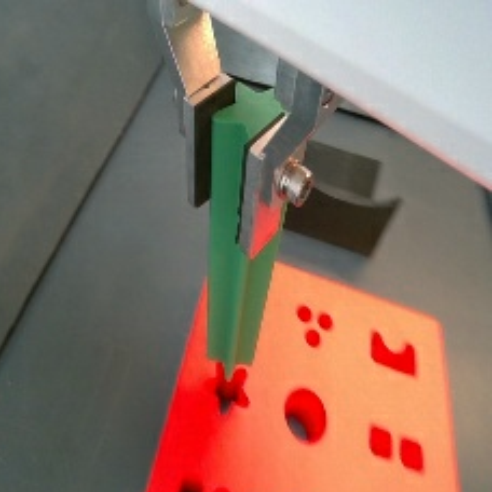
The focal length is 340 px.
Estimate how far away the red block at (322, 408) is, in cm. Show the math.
Physical span ~ 23.9 cm
Opposite edges: (171, 408), (449, 408)
Span in the image = 449 - 171 = 278 px
Depth = focal length * physical span / span in the image = 340 * 23.9 / 278 = 29.2 cm
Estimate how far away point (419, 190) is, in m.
0.49
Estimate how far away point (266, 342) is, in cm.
30.6
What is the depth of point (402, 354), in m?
0.32
